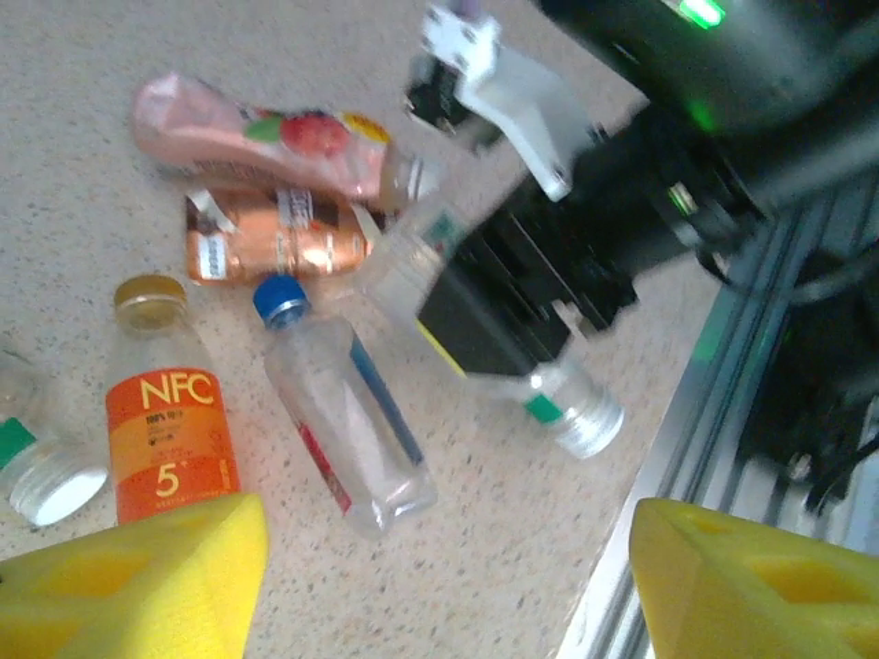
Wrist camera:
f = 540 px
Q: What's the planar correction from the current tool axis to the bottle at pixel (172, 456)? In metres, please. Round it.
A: left: 0.13 metres, down: 0.10 metres
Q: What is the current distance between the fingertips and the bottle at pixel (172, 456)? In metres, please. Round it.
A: ~0.21 metres
